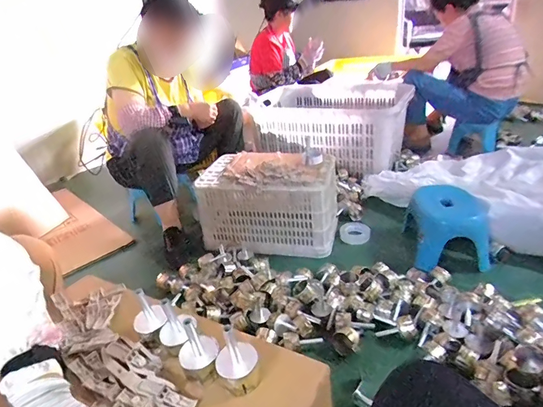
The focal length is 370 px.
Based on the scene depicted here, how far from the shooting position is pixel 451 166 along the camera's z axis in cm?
183.5

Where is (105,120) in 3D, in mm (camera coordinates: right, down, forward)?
(-752, -378, 1678)

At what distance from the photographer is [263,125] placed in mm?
2164

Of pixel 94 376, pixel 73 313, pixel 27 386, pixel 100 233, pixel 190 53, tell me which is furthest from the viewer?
pixel 100 233

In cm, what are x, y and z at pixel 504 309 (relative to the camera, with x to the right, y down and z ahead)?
(60.0, 27.3, 95.3)

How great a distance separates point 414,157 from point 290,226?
1.19 metres

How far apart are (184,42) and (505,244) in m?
1.44

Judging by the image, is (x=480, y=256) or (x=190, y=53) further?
(x=190, y=53)

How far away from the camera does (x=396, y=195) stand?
1748 millimetres

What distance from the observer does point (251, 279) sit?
1269 millimetres

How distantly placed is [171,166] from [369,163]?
108.4 centimetres

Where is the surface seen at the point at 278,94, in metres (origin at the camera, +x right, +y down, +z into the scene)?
(0.046, -0.775, 2.625)

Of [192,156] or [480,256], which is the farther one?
[192,156]

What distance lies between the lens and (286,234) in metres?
1.48

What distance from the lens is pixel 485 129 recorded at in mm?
2377

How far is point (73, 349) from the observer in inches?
25.53

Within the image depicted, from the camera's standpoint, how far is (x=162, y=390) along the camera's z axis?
0.55 metres

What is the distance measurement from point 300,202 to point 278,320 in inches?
17.90

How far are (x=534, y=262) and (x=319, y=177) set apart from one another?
79.5cm

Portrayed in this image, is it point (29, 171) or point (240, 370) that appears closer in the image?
point (240, 370)

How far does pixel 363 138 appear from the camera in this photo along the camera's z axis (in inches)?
76.08

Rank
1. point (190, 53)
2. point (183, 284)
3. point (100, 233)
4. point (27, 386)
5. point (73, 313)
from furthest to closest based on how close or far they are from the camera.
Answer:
point (100, 233), point (190, 53), point (183, 284), point (73, 313), point (27, 386)

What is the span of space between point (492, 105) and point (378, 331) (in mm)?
1867
